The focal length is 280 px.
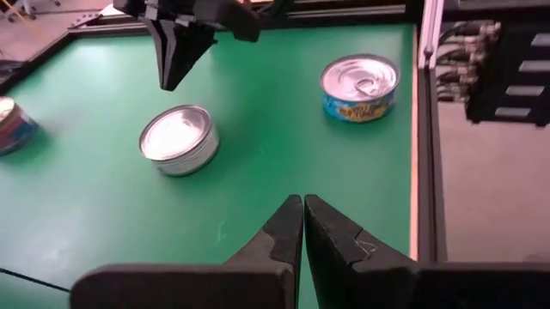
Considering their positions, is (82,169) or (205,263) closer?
(205,263)

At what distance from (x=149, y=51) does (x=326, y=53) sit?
1.091 ft

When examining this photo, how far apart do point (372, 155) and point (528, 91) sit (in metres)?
0.34

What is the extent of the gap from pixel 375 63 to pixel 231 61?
225 mm

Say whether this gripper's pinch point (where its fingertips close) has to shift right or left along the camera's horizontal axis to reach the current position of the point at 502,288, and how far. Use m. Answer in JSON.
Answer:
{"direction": "right", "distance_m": 0.019}

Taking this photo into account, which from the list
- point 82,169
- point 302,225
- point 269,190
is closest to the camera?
point 302,225

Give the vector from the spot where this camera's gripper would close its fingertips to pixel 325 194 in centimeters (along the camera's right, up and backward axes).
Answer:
(3.3, -1.5, -14.5)

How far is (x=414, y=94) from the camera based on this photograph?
1.026 feet

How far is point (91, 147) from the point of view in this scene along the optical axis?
0.37 m

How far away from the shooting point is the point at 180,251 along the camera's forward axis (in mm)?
246

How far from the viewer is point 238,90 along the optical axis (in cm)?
38.3

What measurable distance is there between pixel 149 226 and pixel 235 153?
114 millimetres

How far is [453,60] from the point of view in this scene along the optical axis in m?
0.45

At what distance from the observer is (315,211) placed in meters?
0.09

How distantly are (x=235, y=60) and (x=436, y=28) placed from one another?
27.6 cm

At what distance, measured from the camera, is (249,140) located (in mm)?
318

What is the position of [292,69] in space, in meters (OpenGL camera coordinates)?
(0.021, 0.122, -0.388)

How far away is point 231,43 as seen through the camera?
471mm

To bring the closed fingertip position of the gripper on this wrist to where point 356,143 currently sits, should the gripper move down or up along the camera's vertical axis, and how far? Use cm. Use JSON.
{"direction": "up", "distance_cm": 3.3}

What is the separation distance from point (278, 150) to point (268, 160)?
0.02 metres

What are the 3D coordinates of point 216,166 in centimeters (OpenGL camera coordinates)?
(-6.6, -1.0, -30.2)

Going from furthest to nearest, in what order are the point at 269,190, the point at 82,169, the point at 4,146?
the point at 4,146 → the point at 82,169 → the point at 269,190

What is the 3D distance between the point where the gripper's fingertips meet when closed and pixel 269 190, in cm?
16.1

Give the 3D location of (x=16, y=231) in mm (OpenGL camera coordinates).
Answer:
(-284, -81, -300)

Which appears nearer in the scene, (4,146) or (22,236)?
(22,236)

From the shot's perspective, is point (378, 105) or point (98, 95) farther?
point (98, 95)

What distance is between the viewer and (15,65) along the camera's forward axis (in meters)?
0.55
